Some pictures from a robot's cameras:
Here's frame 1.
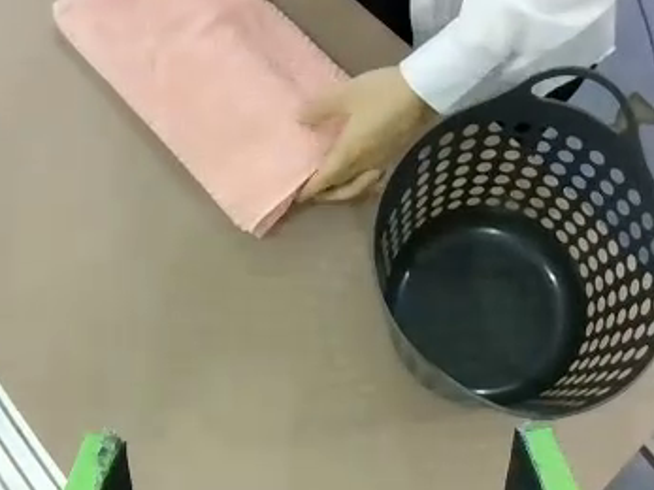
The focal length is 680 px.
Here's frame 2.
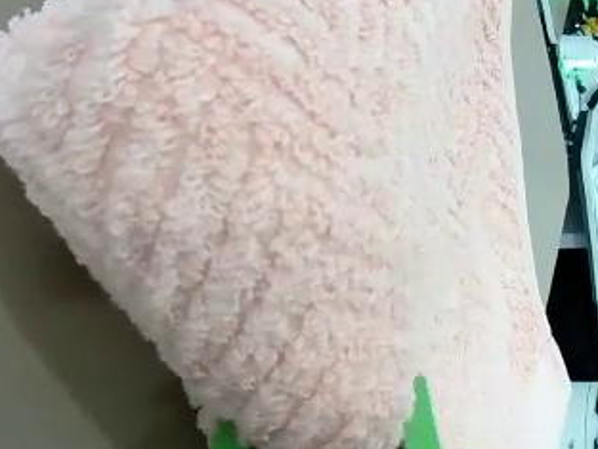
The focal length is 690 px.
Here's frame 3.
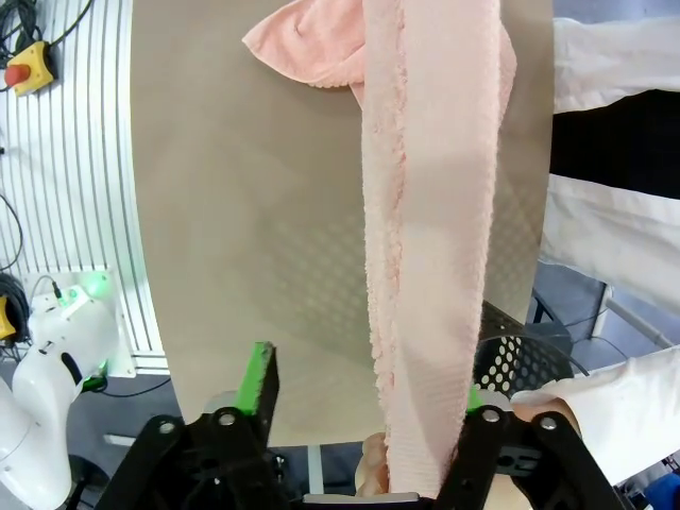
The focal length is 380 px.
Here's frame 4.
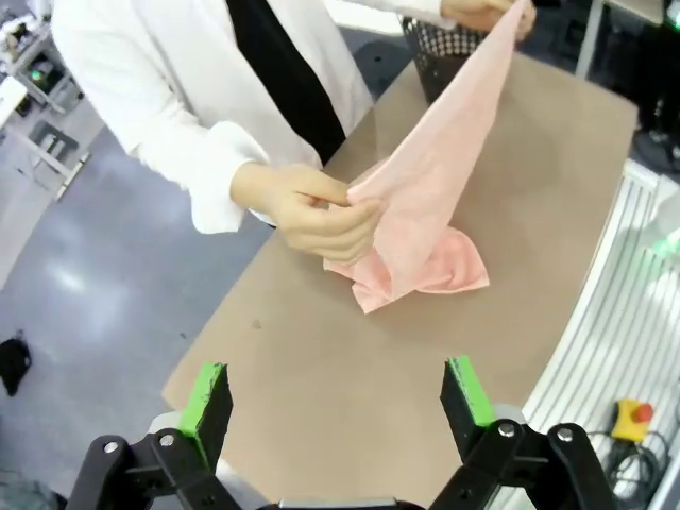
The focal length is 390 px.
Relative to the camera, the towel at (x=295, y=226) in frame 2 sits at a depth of twelve centimetres.
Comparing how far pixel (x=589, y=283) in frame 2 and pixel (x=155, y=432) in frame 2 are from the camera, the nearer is pixel (x=155, y=432) in frame 2.
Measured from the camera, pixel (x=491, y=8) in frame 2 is twenty centimetres away.
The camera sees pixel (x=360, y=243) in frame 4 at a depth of thirty-seven centimetres.
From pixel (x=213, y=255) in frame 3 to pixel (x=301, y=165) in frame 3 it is seventeen centimetres.
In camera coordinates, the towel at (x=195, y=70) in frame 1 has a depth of seventy-two centimetres.
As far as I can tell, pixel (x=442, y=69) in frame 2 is seventeen centimetres from the camera.
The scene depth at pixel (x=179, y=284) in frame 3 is fifty-one centimetres.
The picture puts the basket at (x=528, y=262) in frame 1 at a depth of sixty-nine centimetres.
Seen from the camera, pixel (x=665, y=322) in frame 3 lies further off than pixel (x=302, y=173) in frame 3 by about one hundred thirty centimetres.
